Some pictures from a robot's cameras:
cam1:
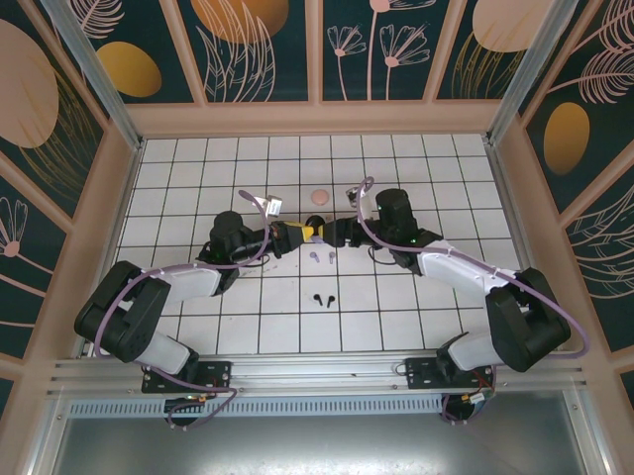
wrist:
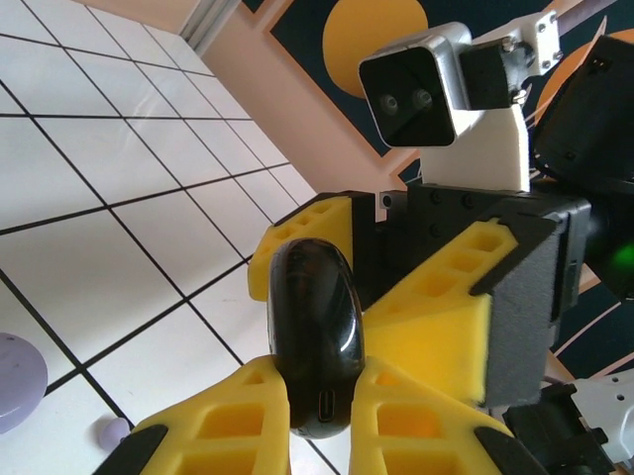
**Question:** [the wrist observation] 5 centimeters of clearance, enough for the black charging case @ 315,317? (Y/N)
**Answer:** Y

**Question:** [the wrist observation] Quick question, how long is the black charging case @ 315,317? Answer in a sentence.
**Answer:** The span of the black charging case @ 315,317 along its longest direction is 4.5 centimeters.

